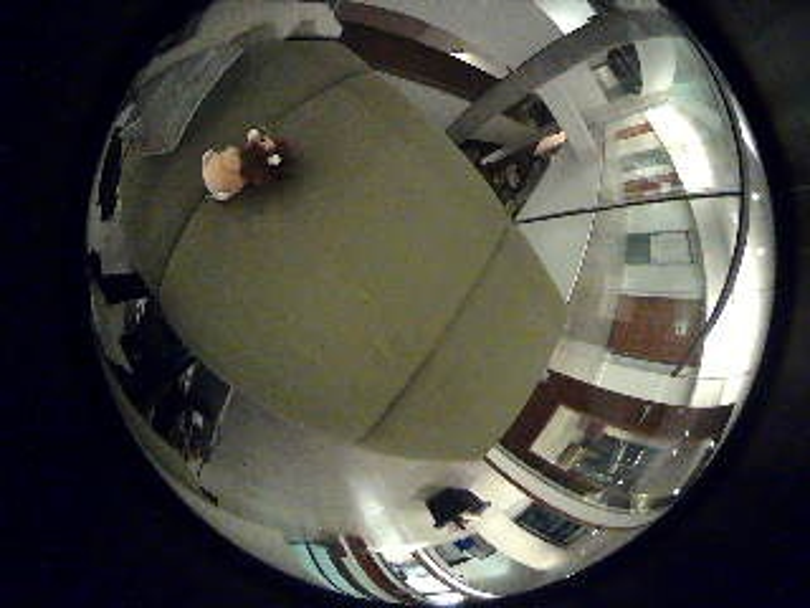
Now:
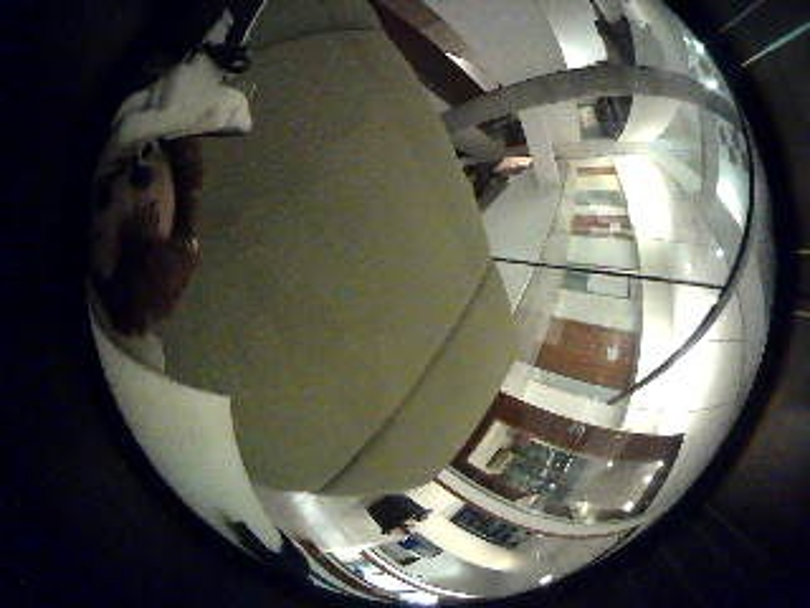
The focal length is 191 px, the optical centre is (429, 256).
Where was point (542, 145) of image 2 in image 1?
[571, 116]
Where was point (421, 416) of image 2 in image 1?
[459, 366]
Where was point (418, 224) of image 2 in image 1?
[428, 194]
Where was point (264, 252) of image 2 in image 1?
[327, 219]
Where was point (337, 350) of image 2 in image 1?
[377, 285]
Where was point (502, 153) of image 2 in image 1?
[536, 135]
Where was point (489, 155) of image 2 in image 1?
[525, 140]
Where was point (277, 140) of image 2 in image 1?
[324, 158]
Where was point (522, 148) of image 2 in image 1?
[552, 124]
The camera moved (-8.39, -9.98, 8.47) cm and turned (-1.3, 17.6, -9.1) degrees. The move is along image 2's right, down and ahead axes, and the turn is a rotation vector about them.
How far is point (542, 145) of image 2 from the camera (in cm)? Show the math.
Match in image 1: (571, 116)
Lens distortion: too large to triangulate
Estimated depth ≈ 387.3 cm
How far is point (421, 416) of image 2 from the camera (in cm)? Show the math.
Match in image 1: (459, 366)
Lens distortion: too large to triangulate
Estimated depth ≈ 34.9 cm
